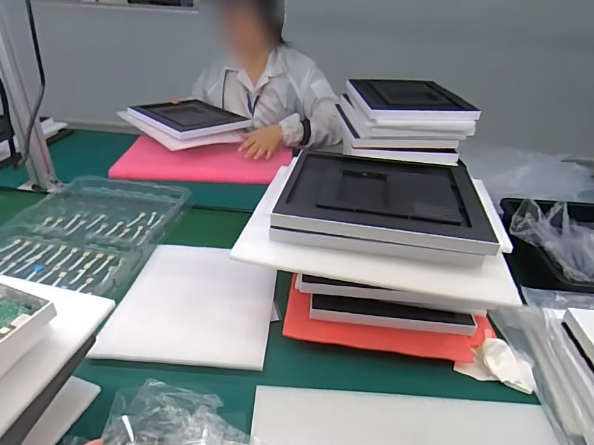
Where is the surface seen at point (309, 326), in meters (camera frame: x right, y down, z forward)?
(0.020, 0.158, 0.601)

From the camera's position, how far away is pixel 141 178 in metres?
1.001

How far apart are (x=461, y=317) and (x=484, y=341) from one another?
0.148 feet

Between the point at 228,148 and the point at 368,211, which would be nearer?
the point at 368,211

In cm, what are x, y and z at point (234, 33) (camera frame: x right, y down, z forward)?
(-18.9, -57.0, 119.6)

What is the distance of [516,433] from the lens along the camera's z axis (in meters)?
0.486

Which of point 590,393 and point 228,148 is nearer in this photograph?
point 590,393

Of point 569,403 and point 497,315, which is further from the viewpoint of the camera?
point 497,315

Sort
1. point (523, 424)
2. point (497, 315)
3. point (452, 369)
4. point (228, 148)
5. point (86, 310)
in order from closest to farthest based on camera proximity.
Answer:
point (86, 310) → point (523, 424) → point (452, 369) → point (497, 315) → point (228, 148)

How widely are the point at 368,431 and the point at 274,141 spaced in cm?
85.6

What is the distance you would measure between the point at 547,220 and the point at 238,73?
0.975 metres

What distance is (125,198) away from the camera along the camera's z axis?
936 millimetres

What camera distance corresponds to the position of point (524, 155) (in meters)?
1.181

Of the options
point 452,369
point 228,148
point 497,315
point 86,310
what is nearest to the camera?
point 86,310

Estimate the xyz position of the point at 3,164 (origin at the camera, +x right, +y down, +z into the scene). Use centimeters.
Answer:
(-75.5, -14.9, 102.3)

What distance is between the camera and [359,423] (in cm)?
49.0

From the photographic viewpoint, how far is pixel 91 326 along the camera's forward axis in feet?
1.421

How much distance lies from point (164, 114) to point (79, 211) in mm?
415

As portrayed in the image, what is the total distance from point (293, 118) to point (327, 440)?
905mm

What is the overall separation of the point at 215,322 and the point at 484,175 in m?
0.785

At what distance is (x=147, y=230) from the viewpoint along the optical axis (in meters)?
0.830

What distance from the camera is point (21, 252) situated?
748 millimetres

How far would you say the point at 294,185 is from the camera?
24.17 inches
